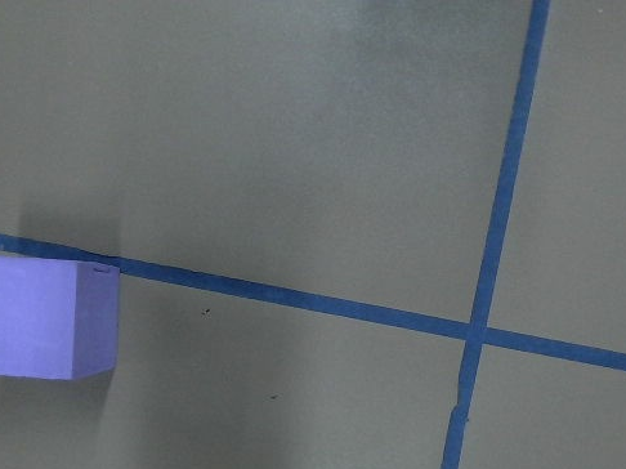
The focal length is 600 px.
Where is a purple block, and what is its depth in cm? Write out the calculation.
Pixel: (37, 318)
Opposite edges: (34, 376), (41, 259)
Apparent size = √((41 − 34)² + (376 − 259)²) = 117 px
Physical size ≈ 5.9 cm
Depth = focal length × physical size ÷ apparent size = 600 × 5.9 ÷ 117 = 30.3 cm
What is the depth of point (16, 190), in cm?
35.9
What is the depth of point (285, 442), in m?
0.360
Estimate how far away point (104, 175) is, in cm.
35.8
